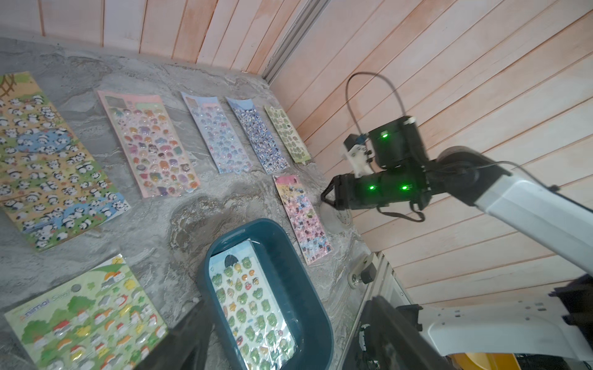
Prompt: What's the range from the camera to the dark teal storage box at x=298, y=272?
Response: Roughly 37.6 centimeters

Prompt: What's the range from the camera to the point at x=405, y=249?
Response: Roughly 69.1 centimeters

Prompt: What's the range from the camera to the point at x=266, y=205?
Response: Roughly 46.8 centimeters

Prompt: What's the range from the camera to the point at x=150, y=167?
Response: Roughly 33.8 centimeters

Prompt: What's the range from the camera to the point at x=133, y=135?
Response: Roughly 34.2 centimeters

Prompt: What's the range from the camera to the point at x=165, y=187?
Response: Roughly 33.8 centimeters

